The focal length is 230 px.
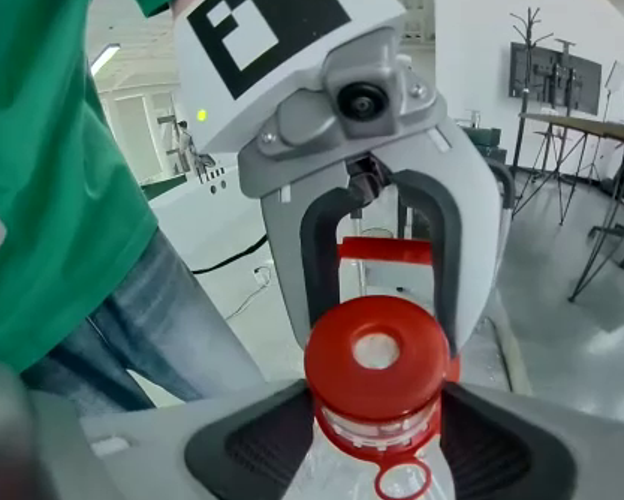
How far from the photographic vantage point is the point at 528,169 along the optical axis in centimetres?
208.0

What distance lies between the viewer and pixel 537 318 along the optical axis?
0.575 meters

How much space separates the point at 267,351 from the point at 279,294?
0.418 meters

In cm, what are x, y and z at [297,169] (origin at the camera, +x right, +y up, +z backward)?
(-0.9, 4.4, -12.6)

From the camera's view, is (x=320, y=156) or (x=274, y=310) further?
(x=274, y=310)

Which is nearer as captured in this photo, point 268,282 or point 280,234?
point 280,234

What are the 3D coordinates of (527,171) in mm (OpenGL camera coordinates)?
(2836, 1196, -2094)

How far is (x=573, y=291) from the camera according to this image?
0.585 m

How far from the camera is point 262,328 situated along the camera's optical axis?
4.323 feet

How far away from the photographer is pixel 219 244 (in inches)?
92.07

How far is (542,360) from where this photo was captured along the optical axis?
445 mm

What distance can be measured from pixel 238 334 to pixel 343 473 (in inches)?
38.52

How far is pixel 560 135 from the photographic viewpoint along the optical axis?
156.9 centimetres

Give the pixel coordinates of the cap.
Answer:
(377,355)

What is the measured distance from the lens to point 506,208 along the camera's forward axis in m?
0.513

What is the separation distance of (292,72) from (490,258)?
0.444 ft

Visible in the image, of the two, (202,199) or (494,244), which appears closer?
(494,244)

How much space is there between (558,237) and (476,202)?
176.7cm
